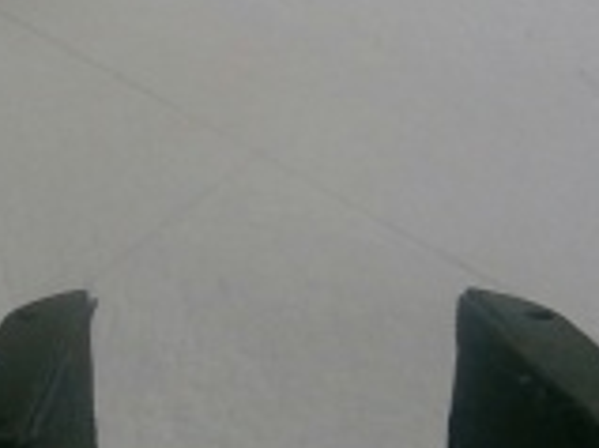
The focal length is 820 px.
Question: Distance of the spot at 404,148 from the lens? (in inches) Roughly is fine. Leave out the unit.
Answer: 8

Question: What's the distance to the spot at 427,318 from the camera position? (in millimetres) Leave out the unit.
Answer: 169

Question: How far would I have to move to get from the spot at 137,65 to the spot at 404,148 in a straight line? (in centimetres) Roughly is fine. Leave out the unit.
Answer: 8

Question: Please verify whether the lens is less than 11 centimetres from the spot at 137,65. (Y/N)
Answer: N

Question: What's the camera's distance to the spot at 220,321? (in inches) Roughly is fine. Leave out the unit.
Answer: 6

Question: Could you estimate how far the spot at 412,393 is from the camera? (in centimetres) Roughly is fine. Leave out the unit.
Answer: 15

